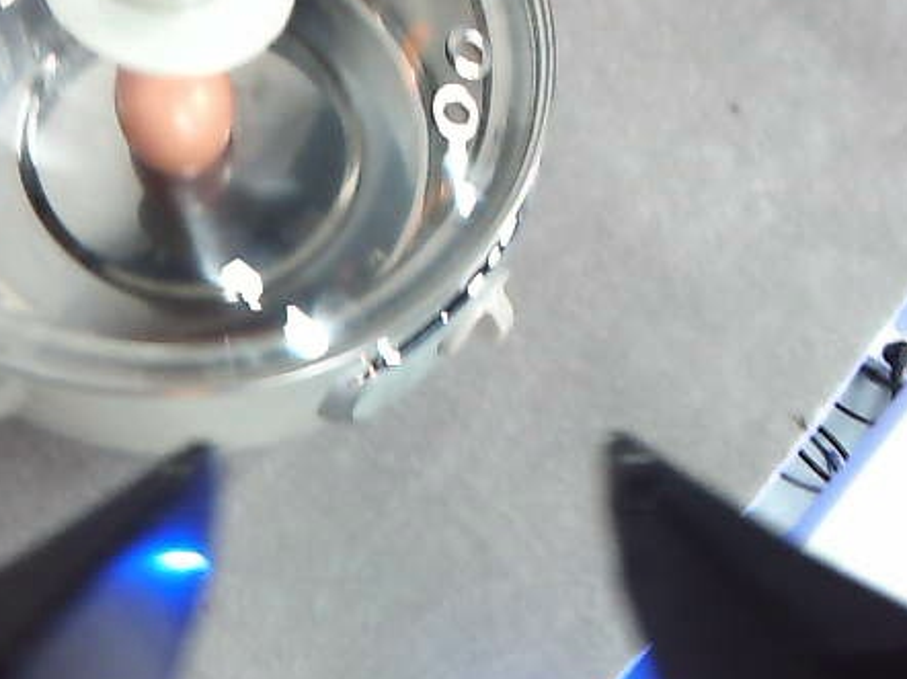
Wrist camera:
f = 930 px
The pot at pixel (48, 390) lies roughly 163 mm from the fingertips.
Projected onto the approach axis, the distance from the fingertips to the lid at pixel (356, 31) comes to 293 mm.
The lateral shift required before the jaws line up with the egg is 83 mm to the left.
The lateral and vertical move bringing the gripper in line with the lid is 23 mm to the left and 31 mm up.
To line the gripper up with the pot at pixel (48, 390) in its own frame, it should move 101 mm to the left and 49 mm down.
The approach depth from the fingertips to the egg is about 213 mm.
